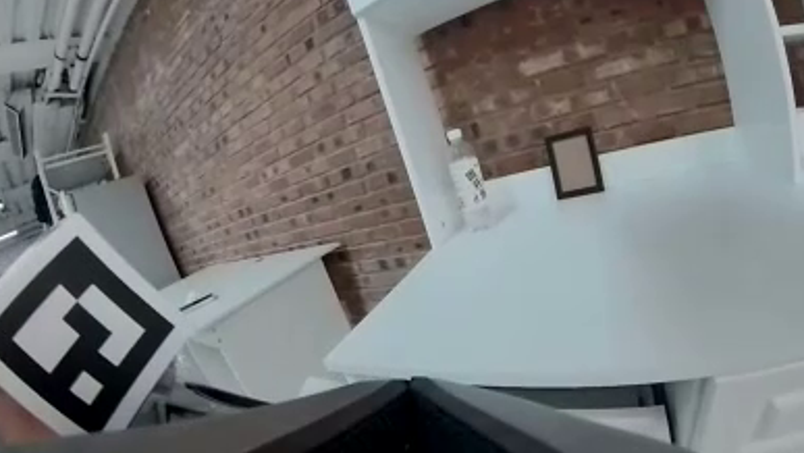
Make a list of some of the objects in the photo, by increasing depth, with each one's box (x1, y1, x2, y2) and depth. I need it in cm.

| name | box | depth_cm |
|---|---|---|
| white bottle | [447, 129, 490, 229] | 63.5 |
| small dark picture frame | [544, 129, 605, 199] | 66.3 |

